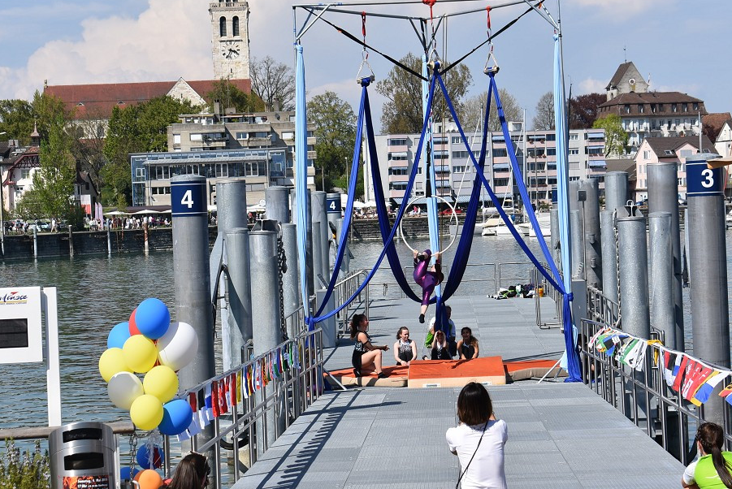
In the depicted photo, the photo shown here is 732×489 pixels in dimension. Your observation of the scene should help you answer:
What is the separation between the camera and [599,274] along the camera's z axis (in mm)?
24510

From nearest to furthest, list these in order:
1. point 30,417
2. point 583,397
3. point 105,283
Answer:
1. point 583,397
2. point 30,417
3. point 105,283

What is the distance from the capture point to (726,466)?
7991 millimetres

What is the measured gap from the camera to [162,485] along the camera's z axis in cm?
831

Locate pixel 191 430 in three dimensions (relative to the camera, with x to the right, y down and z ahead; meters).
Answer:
(-1.47, 1.57, 9.25)

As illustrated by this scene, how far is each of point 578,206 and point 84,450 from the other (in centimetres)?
1898

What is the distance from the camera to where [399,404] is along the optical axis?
49.6 ft

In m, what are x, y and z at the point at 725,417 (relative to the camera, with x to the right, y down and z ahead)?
(3.78, 1.82, 11.69)

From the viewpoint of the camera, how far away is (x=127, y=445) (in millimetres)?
19394

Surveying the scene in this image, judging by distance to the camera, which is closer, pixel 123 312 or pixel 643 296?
pixel 643 296

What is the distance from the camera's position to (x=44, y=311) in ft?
34.0

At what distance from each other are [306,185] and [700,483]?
9.64m

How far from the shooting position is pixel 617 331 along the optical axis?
46.9ft

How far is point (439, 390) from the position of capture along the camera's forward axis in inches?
634

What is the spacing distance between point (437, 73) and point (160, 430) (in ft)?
35.7

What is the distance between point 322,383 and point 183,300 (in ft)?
18.9

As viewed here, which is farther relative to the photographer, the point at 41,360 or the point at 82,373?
the point at 82,373

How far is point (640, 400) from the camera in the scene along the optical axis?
14758mm

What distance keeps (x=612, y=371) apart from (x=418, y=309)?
52.3 feet

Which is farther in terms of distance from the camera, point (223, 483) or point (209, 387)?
point (223, 483)

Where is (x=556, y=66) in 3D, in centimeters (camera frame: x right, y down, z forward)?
(293, -274, 1696)

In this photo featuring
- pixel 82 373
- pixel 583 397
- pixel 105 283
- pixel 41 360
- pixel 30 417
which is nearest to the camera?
pixel 41 360

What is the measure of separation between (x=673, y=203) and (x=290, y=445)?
9260 mm
